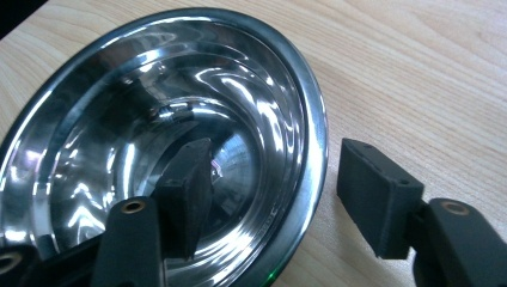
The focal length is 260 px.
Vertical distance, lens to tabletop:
0.120m
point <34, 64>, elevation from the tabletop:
0.000m
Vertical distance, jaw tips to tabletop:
0.017m
